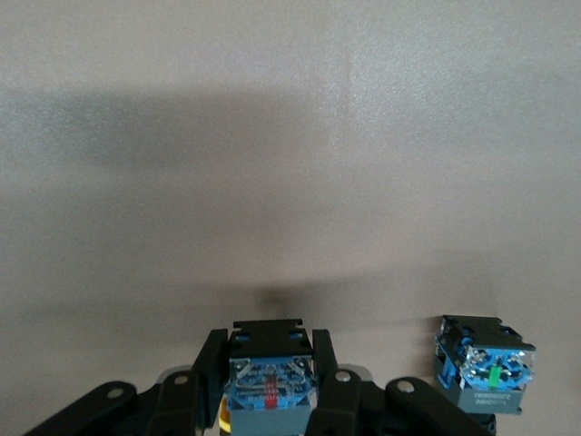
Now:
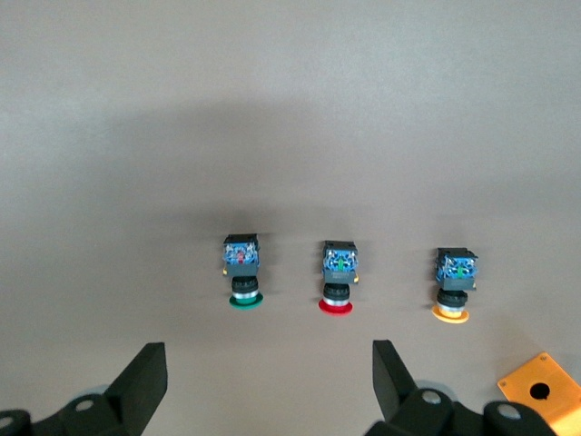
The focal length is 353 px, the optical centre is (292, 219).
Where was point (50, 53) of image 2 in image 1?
out of view
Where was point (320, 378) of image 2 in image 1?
out of view
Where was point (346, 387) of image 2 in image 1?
out of view
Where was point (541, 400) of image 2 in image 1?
out of view
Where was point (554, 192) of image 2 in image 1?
out of view
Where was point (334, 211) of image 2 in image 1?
[471, 258]
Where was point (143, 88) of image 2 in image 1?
out of view
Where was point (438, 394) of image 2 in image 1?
on the gripper
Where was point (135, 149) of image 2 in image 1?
[25, 105]
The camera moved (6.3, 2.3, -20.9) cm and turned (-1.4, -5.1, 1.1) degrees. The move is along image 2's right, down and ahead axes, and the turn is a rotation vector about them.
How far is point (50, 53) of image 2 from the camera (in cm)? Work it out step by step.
Same point in image 1: out of view, so can't triangulate
Depth by eye ~ 33.7 cm
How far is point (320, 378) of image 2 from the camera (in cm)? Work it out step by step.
Same point in image 1: out of view, so can't triangulate
Depth by eye ~ 45.1 cm
